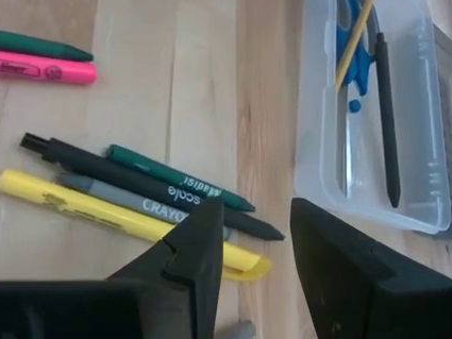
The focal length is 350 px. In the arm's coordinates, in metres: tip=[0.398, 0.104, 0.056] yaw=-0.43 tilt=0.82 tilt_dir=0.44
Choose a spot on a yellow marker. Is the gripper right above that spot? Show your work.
Yellow marker: at (123, 221)
Where the gripper would land: (167, 217)
Error right in the image ≈ -0.021 m
Error up in the image ≈ -0.002 m
Image right, in the arm's axes = (cos(yaw), sin(yaw)) = (cos(-0.43), sin(-0.43)) = (0.909, -0.417)
Image up, in the arm's axes = (-sin(yaw), cos(yaw)) = (0.417, 0.909)
Move = error right × image right + error up × image up = -0.021 × (0.909, -0.417) + (-0.002) × (0.417, 0.909) = (-0.020, 0.007) m
New position = tip + move = (0.398, 0.104) + (-0.020, 0.007) = (0.378, 0.111) m
Length of the move = √((-0.020)² + 0.007²) = 0.021 m
Lined up (within 0.02 m)? 0.021 ≥ 0.02, so no
